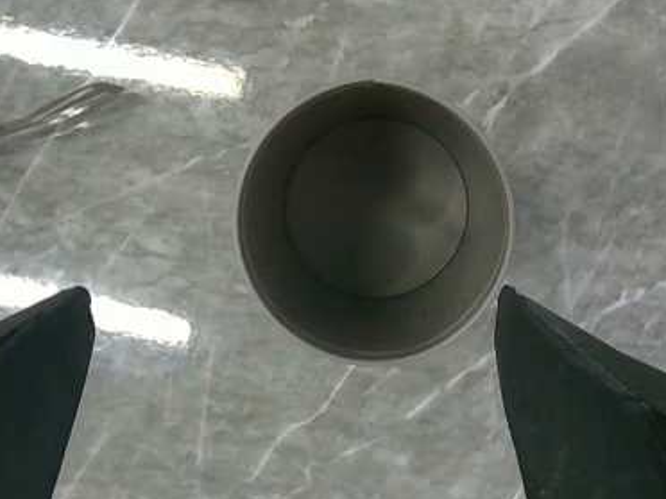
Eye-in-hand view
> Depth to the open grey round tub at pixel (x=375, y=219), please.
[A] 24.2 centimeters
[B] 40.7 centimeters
B
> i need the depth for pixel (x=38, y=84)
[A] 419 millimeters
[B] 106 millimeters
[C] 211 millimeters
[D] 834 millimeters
A
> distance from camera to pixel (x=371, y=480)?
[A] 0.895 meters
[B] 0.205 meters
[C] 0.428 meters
C
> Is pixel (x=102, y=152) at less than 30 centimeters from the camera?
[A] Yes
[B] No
B
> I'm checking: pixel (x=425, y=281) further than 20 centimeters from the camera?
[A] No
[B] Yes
B
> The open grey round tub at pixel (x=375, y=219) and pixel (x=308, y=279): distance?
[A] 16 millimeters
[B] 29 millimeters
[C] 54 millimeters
C
